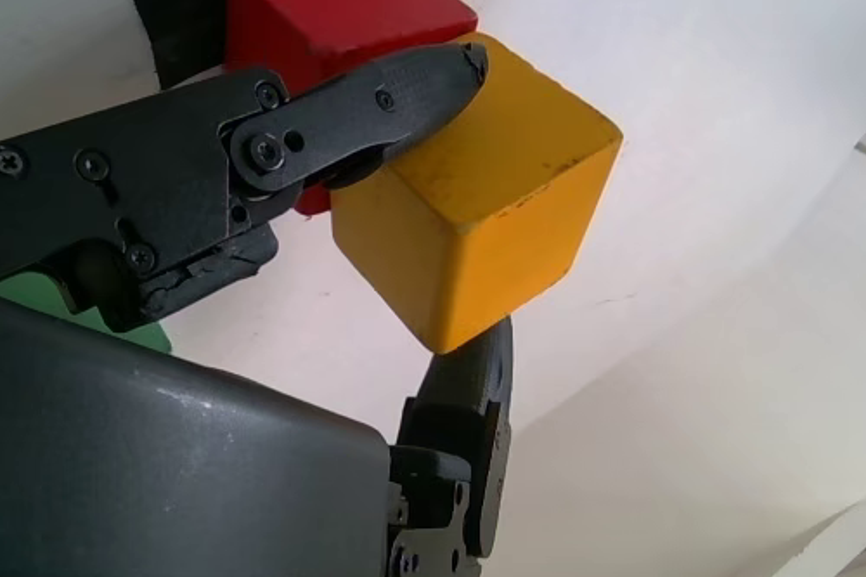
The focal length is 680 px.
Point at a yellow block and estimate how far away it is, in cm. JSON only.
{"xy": [470, 224], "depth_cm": 12.3}
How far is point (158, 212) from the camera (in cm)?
8.7
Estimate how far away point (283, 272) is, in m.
0.274
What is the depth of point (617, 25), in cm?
29.3
